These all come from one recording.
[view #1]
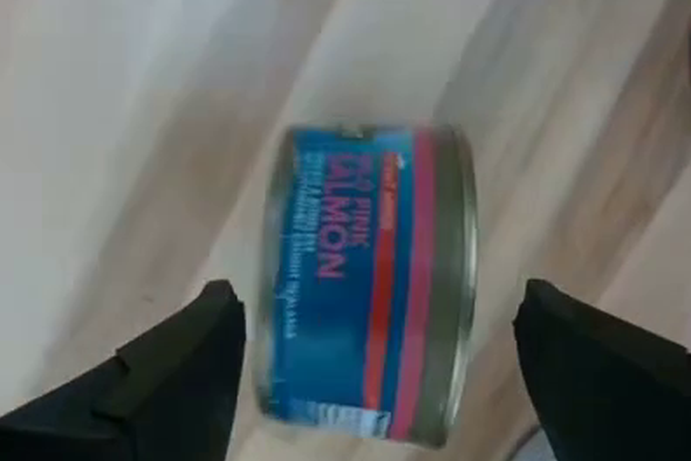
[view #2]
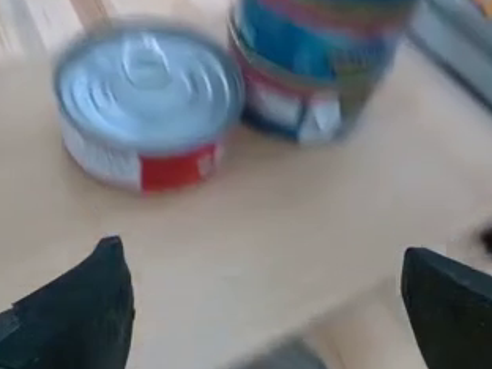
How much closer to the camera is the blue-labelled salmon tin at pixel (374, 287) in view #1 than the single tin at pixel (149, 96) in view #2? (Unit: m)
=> 0.115 m
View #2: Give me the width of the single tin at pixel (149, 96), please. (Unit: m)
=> 0.082 m
